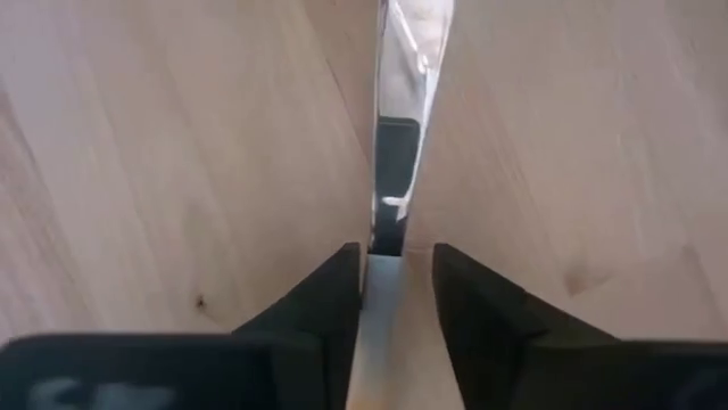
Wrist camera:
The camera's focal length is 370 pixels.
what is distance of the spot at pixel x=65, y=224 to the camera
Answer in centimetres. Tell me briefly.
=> About 11.5 cm.
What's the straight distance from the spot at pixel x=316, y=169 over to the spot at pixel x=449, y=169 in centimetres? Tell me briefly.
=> Best guess: 4.4 cm.
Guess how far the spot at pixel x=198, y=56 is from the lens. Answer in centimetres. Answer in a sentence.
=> That's 11.9 cm.
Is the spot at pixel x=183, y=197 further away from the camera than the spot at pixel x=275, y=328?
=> Yep.
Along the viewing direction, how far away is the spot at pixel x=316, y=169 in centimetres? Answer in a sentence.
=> The depth is 12.0 cm.
